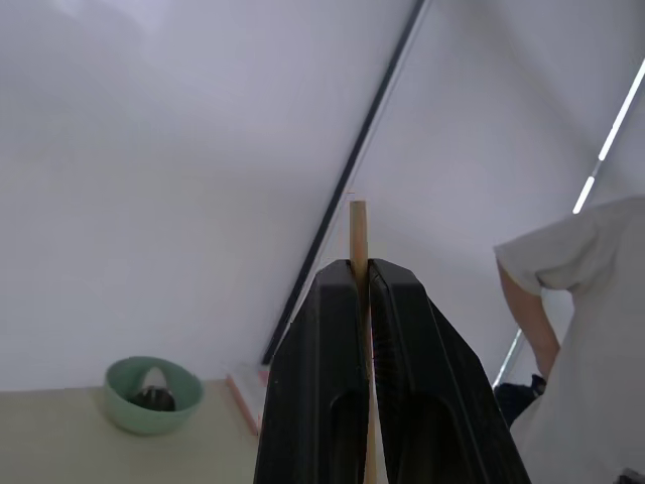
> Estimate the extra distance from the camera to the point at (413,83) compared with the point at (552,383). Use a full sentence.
Along the optical axis, the point at (413,83) is offset behind the point at (552,383) by 22.6 centimeters.
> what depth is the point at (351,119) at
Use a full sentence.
The camera is separated from the point at (351,119) by 96.1 centimeters.
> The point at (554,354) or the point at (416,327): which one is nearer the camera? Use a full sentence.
The point at (554,354) and the point at (416,327) differ in depth, and the closer of them is the point at (416,327).
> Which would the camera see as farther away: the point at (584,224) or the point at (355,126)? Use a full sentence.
Out of the point at (584,224) and the point at (355,126), the one further from the camera is the point at (355,126).
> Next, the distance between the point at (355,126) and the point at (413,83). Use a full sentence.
The segment joining the point at (355,126) and the point at (413,83) has a length of 19.4 centimeters.
